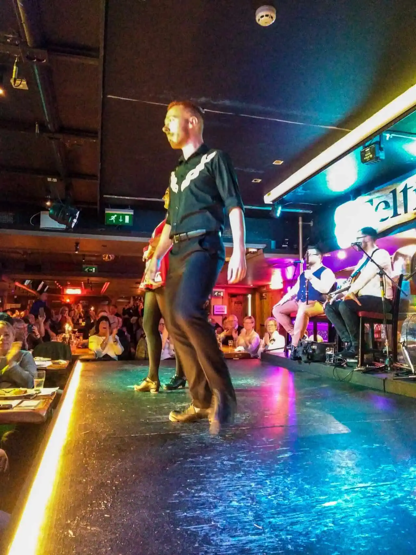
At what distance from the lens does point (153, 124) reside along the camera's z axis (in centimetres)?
452

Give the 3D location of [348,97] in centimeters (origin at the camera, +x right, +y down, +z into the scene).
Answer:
(143, -182, 391)

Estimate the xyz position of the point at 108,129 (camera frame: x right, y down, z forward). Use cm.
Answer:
(-120, -177, 464)

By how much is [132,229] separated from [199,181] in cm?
657

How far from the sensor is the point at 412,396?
8.28 ft

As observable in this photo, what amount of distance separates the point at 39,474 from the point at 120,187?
19.9ft

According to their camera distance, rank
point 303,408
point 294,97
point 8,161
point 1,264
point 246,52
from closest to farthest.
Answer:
point 303,408 < point 246,52 < point 294,97 < point 8,161 < point 1,264

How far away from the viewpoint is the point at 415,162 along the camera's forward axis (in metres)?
5.39

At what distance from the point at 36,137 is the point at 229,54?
9.84ft

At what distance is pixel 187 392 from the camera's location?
2496 mm

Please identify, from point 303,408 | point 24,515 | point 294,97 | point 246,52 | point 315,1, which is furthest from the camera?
point 294,97

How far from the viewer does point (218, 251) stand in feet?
5.13

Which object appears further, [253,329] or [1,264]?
[1,264]

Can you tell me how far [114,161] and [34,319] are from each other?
3.85m

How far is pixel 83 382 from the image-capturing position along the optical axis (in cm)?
293

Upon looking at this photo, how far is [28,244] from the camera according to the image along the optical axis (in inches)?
344

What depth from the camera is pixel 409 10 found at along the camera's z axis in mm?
2838

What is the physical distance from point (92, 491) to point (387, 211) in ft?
18.9

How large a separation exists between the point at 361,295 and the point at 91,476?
127 inches

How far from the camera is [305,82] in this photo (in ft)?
12.1

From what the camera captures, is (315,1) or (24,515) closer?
(24,515)

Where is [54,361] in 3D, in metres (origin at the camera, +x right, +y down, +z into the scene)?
(-1.91, 1.05, 4.80)

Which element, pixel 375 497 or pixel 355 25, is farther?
pixel 355 25
